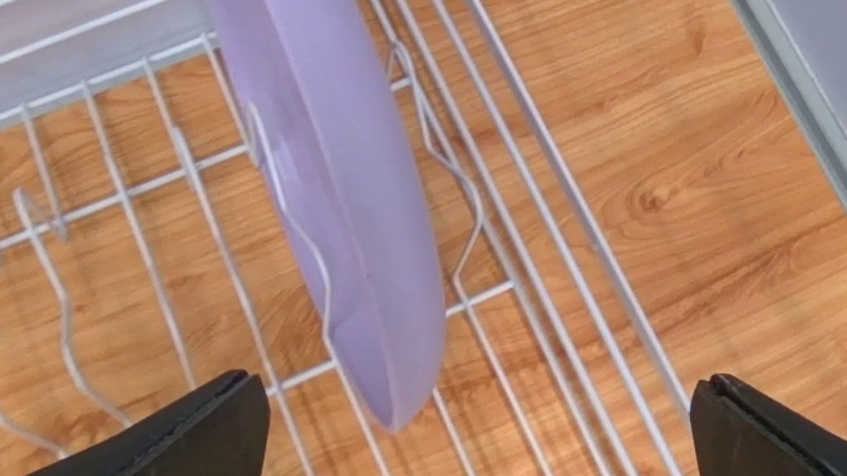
Which direction of camera yaw, left or right, would bring the dish rack at pixel (16, 276) closer to the middle of the image?
(a) left (b) right
=> a
If one sentence says the dish rack at pixel (16, 276) is not left of centre and another says the dish rack at pixel (16, 276) is not right of centre, which sentence is wrong, the second or the first?
(a) the second (b) the first
=> b
